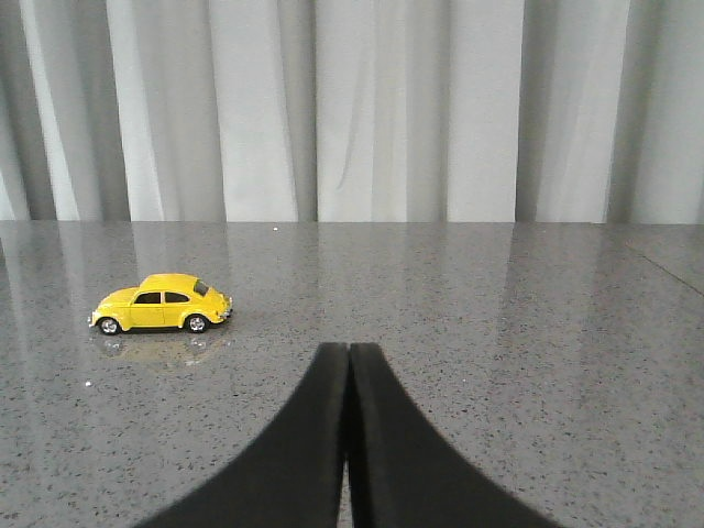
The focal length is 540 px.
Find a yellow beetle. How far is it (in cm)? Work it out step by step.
Location: (169, 299)
Edge pixels: (99, 304), (231, 302)
Size in pixels = √((231 − 99)² + (304 − 302)²) = 132 px
Real size ≈ 10.4 cm
Distance = focal length × real size / size in pixels = 540 × 10.4 / 132 = 42.5 cm
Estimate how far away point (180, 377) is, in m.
0.376
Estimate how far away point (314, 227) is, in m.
0.736
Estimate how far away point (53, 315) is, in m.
0.475
